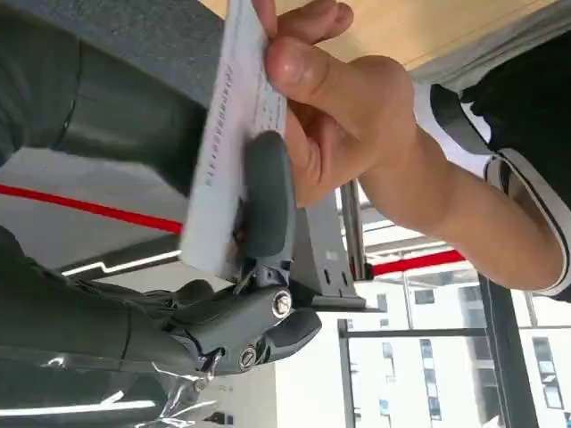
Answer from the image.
Question: please estimate depth for the spot at pixel (440, 106)
Roughly is fine. Tell me briefly.
Answer: Roughly 826 mm from the viewpoint.

Question: How much is the distance from the spot at pixel (319, 303) to the spot at pixel (302, 235)? Roughly is fine. Tell me briefly.
Answer: Somewhere around 233 mm.

Question: Quick one: depth of the spot at pixel (302, 235)? Roughly is fine. Tell me briefly.
Answer: Approximately 1264 mm.

